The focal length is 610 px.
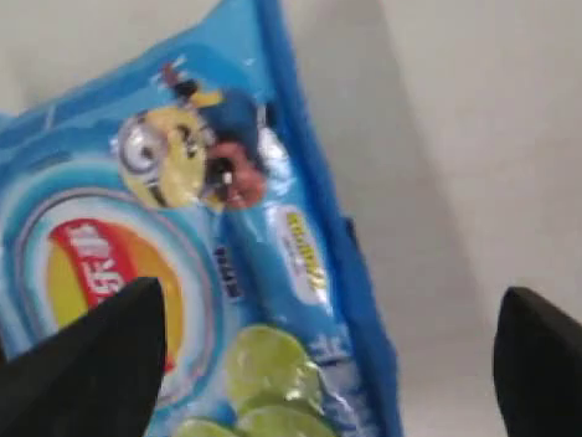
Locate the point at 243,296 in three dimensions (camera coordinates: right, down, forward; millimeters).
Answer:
(-10, 17, 138)

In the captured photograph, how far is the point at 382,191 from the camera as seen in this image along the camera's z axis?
0.540ft

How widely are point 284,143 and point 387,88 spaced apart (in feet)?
0.144

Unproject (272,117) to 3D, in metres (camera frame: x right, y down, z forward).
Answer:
(-0.004, -0.022, 0.132)

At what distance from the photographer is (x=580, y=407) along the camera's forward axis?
0.287 ft

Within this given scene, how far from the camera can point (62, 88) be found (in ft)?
0.653

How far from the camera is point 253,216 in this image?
0.134m

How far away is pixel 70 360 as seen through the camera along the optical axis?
8.7cm

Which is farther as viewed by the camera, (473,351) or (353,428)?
(473,351)

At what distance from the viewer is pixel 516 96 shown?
0.149 m

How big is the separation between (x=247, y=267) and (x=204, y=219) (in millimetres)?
15

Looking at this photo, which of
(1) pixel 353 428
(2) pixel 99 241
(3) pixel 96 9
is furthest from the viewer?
(3) pixel 96 9

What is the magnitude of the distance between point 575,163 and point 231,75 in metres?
0.085

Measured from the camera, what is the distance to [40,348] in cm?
9.2

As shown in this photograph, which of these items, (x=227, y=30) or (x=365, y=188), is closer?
(x=227, y=30)

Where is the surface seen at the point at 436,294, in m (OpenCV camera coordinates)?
(0.038, 0.020, 0.163)

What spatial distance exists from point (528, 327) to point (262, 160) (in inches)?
2.46

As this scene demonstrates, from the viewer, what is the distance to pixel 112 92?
0.149m

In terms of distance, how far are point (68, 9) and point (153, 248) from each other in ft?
0.313

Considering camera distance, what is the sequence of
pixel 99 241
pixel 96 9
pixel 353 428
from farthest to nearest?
pixel 96 9 > pixel 99 241 > pixel 353 428

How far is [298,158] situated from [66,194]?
62 millimetres

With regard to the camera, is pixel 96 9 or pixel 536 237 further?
pixel 96 9

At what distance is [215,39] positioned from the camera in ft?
0.453
